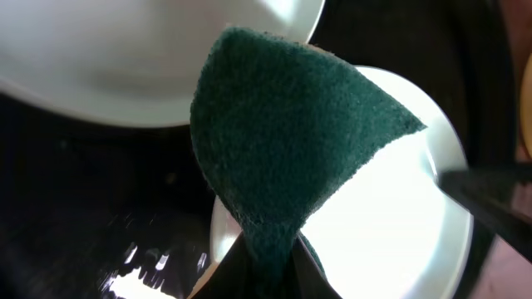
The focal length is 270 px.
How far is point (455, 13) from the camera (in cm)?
21.4
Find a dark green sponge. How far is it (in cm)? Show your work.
Pixel: (294, 120)
Opposite edges: (216, 192), (341, 60)
Size in pixels = √((341 − 216)² + (192 − 60)²) = 182 px
Real size ≈ 5.0 cm
Depth = focal length × real size ÷ size in pixels = 270 × 5.0 ÷ 182 = 7.4 cm
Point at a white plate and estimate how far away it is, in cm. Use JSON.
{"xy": [388, 229], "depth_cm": 19.4}
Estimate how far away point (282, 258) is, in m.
0.076
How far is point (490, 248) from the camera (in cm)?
21.9
